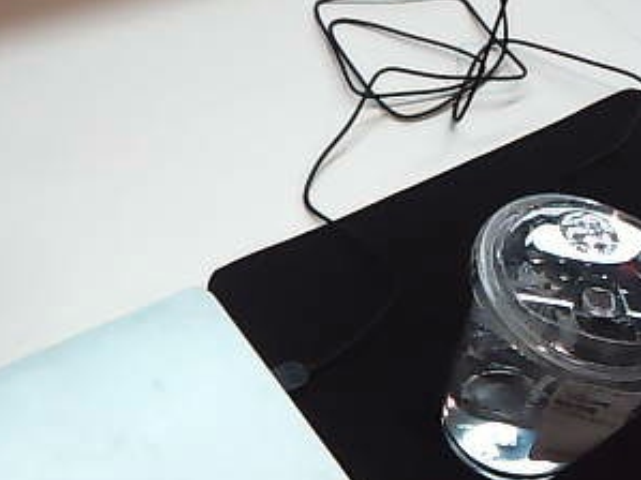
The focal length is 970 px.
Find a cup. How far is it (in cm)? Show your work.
Position in the image: (571, 335)
Edges: (474, 242), (629, 419)
Apparent size = sqrt((629 - 474)^2 + (419 - 242)^2) = 235 px
Physical size: about 9.7 cm
Distance = focal length * physical size / apparent size = 970 * 9.7 / 235 = 40.0 cm
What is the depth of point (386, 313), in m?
0.526
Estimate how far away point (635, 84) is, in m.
0.691
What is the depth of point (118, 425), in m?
0.448
